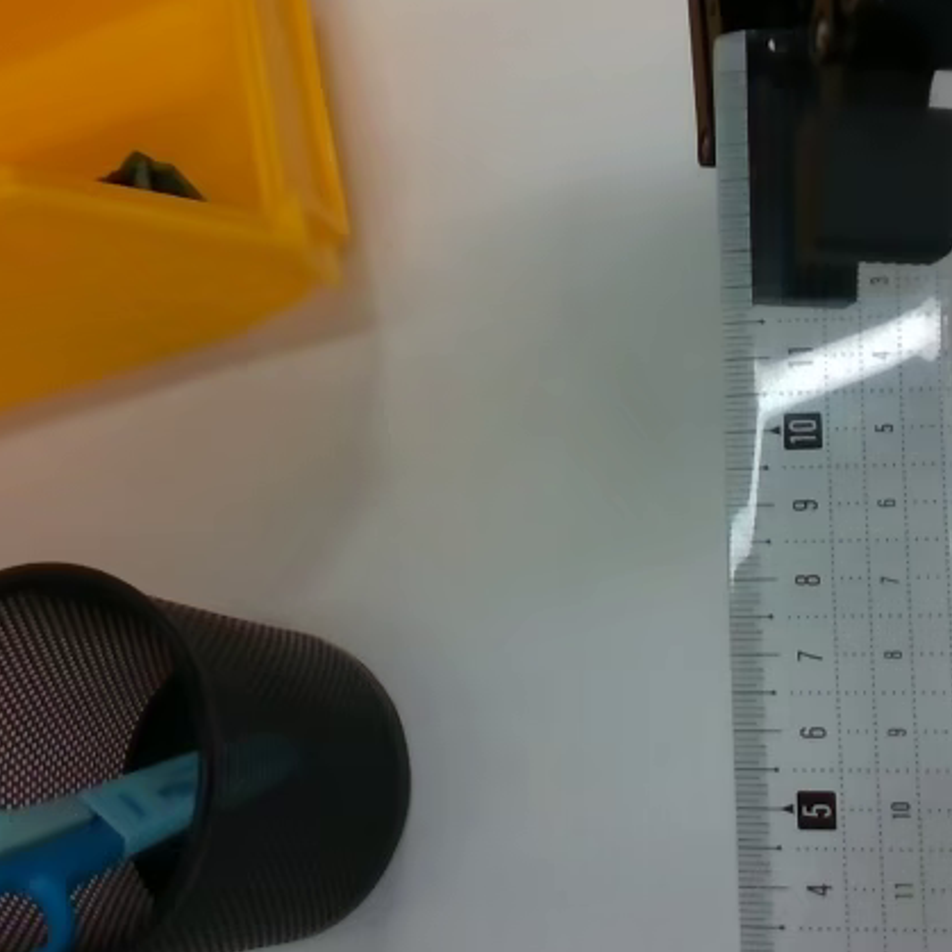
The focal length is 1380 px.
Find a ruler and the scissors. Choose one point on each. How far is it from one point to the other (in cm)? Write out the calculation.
Ruler: at (839, 426), depth ≈ 23.6 cm
Scissors: at (46, 850), depth ≈ 27.9 cm
Difference across the image ≈ 17.1 cm
Depth difference = 27.9 − 23.6 = 4.3 cm
Straight-line distance = √(difference across the image² + depth difference²) = √(17.1² + 4.3²) = 17.6 cm
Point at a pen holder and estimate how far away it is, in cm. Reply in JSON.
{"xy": [51, 680], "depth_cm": 31.6}
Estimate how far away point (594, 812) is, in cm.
33.3
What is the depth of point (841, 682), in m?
0.23
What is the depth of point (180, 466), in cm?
39.0
